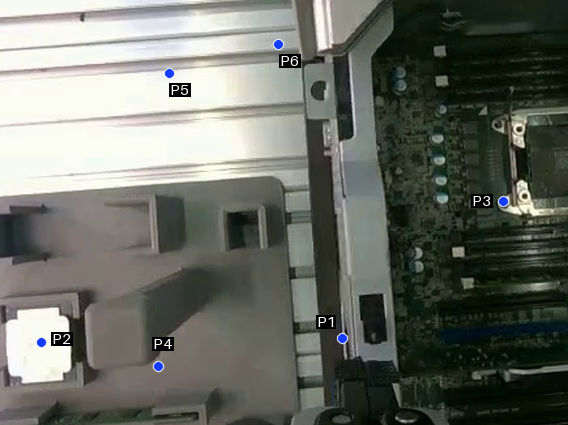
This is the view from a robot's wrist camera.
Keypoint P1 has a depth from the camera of 36 centimetres.
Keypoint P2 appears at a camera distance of 37 centimetres.
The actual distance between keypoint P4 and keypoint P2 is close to 8 centimetres.
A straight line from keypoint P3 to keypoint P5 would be 26 centimetres long.
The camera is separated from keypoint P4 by 38 centimetres.
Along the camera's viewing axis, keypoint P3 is 35 centimetres out.
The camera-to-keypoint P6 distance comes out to 38 centimetres.
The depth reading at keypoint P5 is 38 centimetres.
